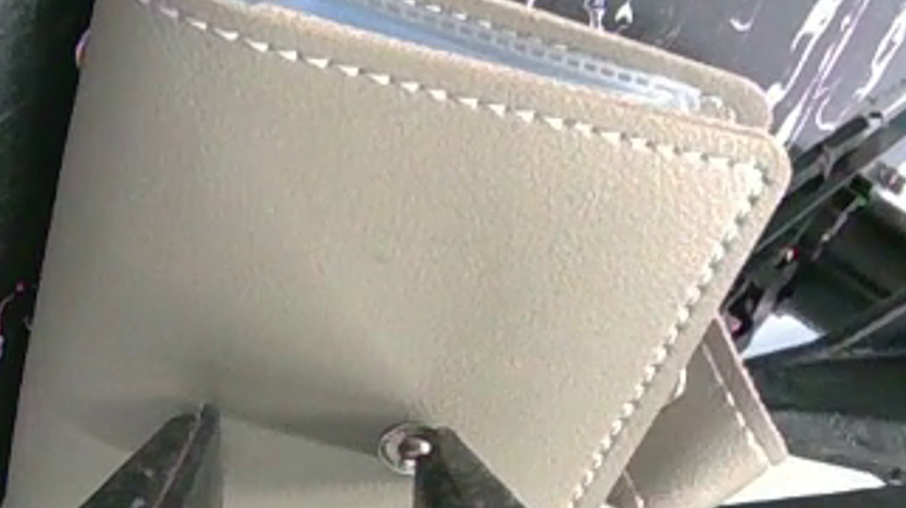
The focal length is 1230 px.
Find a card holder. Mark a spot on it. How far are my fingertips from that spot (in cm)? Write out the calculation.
Where the fingertips would meet: at (305, 423), depth ≈ 14.9 cm
Card holder: at (419, 196), depth ≈ 12.8 cm
Ahead = object depth − fingertip depth = 12.8 − 14.9 = -2.1 cm
Right of the fingertips ≈ 1.2 cm
Down from the fingertips ≈ -2.6 cm
Straight-line distance = √(ahead² + right² + down²) = √((-2.1)² + 1.2² + (-2.6)²) = 3.6 cm
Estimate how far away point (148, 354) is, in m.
0.14
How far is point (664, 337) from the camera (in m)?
0.14
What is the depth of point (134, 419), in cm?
14.8
